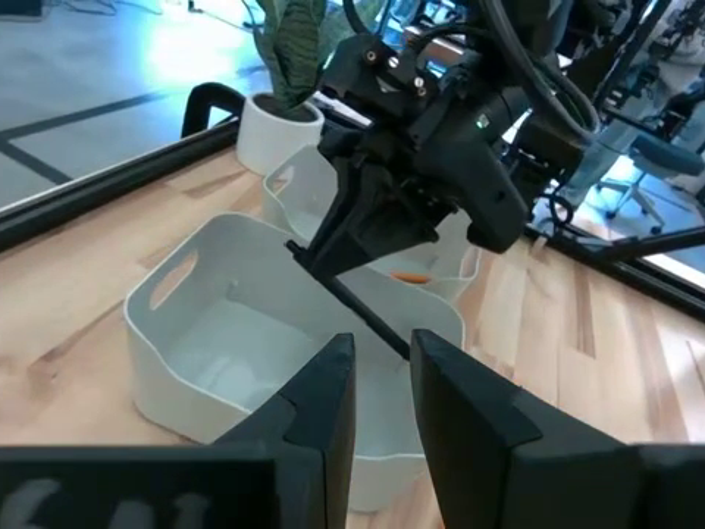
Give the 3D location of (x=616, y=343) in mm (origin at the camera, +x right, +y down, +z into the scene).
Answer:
(297, 89, 544)

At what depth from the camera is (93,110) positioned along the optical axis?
219.2cm

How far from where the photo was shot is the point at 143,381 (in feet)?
0.862

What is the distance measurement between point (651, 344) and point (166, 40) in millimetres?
3528

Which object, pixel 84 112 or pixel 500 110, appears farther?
pixel 84 112

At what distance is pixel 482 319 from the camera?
492 mm

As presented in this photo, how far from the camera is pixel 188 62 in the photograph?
120.29 inches

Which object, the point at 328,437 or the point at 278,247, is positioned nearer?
the point at 328,437

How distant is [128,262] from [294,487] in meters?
0.391

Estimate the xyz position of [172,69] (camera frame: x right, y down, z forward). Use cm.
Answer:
(-110.9, -119.8, 289.0)

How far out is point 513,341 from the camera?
0.480 metres

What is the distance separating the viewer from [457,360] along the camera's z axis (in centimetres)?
8.9

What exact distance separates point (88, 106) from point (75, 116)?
13.9 centimetres

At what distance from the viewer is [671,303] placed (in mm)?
668

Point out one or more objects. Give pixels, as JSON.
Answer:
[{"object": "black pen", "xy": [360, 309]}]

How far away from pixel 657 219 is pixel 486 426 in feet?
13.266

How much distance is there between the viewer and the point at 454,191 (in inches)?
9.26

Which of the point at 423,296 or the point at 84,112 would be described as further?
the point at 84,112
